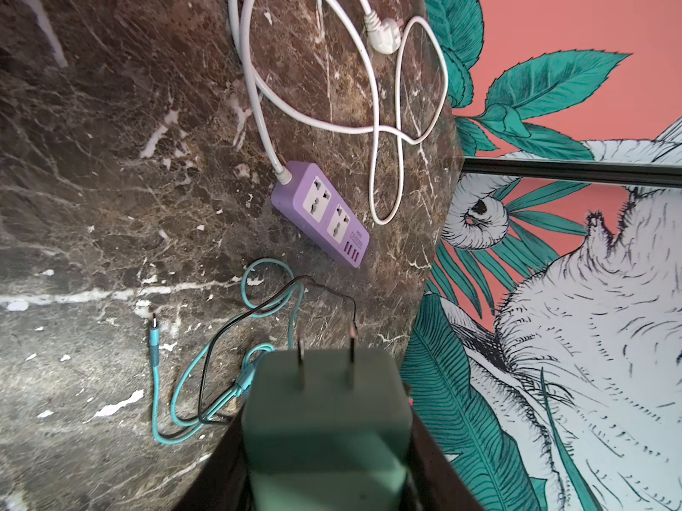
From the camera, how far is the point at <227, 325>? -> Approx. 0.269 meters
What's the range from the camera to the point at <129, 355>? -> Approx. 0.205 meters
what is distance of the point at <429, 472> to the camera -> Approx. 0.066 meters
